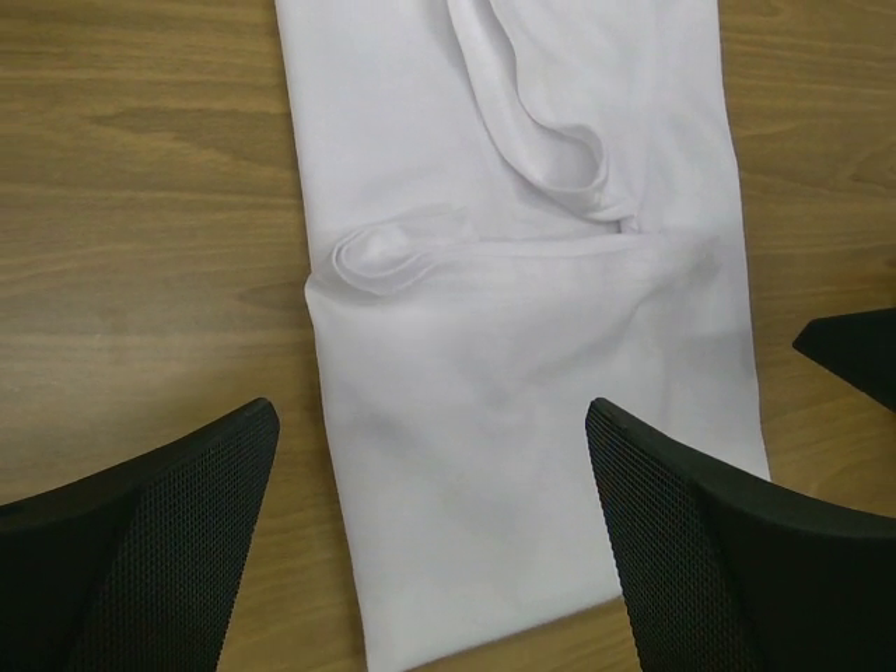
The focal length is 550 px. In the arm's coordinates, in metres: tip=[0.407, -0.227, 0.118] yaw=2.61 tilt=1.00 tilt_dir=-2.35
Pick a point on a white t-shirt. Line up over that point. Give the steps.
White t-shirt: pixel (518, 164)
Spot straight below the gripper: (359, 402)
Offset right in the image ≈ 0.078 m
Offset up in the image ≈ 0.116 m
Image right, in the arm's axes = (cos(yaw), sin(yaw)) = (cos(2.61), sin(2.61)) = (-0.862, 0.507)
Image up, in the arm's axes = (-sin(yaw), cos(yaw)) = (-0.507, -0.862)
Move = offset right × image right + offset up × image up = 0.078 × (-0.862, 0.507) + 0.116 × (-0.507, -0.862) = (-0.126, -0.060) m
Goal = tip + move = (0.407, -0.227) + (-0.126, -0.060) = (0.281, -0.287) m
Length of the move = √((-0.126)² + (-0.060)²) = 0.140 m
Lined up before the move (within 0.02 m)? 0.140 ≥ 0.02, so no
